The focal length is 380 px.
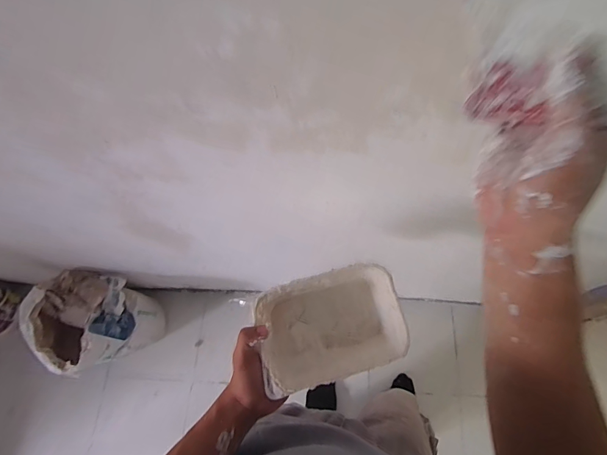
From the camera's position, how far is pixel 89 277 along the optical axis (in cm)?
116.2

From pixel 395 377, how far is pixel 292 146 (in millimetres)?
1065

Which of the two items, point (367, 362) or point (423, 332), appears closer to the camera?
point (367, 362)

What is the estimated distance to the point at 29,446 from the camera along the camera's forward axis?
4.512 ft

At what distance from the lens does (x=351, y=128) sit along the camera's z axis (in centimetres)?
43.1

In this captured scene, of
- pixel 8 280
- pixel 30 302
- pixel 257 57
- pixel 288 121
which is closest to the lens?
pixel 257 57

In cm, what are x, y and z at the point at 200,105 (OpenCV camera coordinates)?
(-11.1, -13.3, 41.4)

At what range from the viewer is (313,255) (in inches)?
34.69

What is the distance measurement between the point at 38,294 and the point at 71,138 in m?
0.747

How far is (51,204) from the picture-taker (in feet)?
2.772

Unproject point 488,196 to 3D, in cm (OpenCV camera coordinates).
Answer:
(13.0, -2.2, 26.2)

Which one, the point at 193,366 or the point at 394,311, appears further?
the point at 193,366

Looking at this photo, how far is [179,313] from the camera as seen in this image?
145.8 centimetres

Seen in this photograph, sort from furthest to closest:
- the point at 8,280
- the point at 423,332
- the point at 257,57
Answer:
1. the point at 8,280
2. the point at 423,332
3. the point at 257,57

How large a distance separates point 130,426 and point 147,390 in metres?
0.115

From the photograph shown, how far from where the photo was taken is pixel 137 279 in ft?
4.025

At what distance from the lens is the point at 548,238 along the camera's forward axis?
0.241 meters

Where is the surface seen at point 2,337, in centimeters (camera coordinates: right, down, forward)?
(-104.9, 38.1, 142.1)

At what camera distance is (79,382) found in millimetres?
1394

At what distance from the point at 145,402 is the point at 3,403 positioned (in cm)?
56.8

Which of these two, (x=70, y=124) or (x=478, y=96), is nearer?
(x=478, y=96)

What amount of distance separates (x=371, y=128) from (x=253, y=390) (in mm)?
340

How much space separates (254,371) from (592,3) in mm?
461
